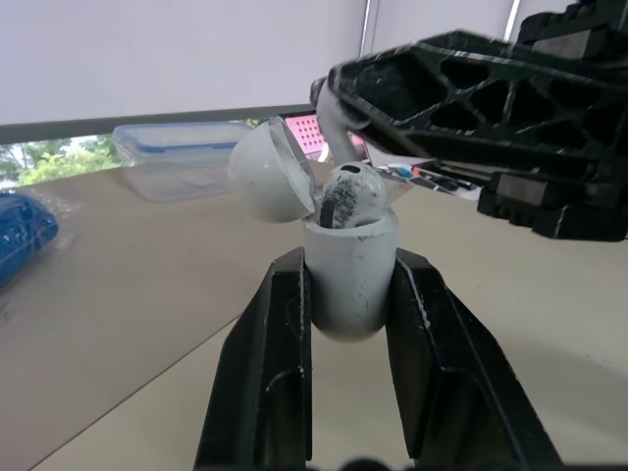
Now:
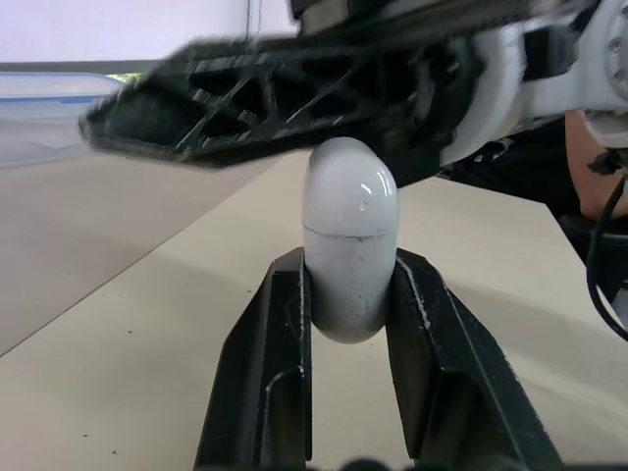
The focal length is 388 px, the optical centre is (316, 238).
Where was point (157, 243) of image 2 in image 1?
hidden
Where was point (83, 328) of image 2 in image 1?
hidden
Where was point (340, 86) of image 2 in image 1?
moved
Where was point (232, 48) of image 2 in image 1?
moved
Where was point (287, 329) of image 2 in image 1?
on the gripper
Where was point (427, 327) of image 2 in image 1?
on the gripper
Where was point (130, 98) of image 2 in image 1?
on the gripper
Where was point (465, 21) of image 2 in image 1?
out of view
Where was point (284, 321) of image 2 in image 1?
on the gripper
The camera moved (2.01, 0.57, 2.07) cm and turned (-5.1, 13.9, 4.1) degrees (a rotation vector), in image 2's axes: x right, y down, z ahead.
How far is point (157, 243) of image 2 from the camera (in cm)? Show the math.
Match in image 1: hidden, so can't triangulate
Depth by eye: about 31.4 cm
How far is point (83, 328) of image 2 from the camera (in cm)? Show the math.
Match in image 1: hidden, so can't triangulate
Depth by eye: about 22.3 cm
